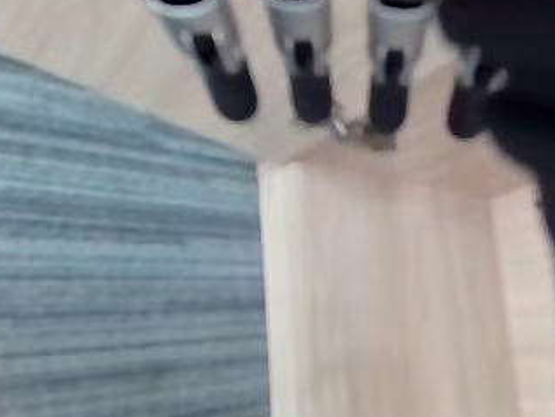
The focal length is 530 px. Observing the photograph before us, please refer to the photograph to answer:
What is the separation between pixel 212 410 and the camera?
527 mm

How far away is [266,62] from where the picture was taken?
1.313 feet

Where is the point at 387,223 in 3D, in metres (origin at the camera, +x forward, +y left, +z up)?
(0.610, -0.129, -0.016)

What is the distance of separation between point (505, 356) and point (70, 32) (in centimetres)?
60.6

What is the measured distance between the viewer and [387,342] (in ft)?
1.880

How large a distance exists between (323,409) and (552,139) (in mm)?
504

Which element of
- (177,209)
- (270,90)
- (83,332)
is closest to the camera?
(270,90)

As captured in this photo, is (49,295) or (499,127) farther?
(49,295)

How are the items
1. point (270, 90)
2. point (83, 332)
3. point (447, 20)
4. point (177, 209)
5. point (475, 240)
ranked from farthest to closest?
point (475, 240)
point (177, 209)
point (83, 332)
point (270, 90)
point (447, 20)

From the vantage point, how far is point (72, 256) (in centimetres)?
50.0

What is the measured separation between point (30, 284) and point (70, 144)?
12.9 centimetres

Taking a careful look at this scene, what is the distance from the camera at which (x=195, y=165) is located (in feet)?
1.913

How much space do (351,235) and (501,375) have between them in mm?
297

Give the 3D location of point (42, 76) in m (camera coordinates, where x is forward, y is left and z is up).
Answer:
(0.528, 0.203, 0.117)

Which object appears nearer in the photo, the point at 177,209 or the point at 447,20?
the point at 447,20

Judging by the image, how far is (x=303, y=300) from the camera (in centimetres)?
53.1

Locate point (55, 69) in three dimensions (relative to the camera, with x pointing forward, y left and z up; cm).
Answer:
(46.5, 17.0, 10.9)

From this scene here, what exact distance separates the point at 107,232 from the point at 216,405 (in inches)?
7.61

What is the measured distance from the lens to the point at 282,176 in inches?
22.95

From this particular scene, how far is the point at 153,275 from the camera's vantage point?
0.531 meters

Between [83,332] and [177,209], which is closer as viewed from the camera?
[83,332]

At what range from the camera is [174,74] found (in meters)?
0.439

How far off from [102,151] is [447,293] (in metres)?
0.414
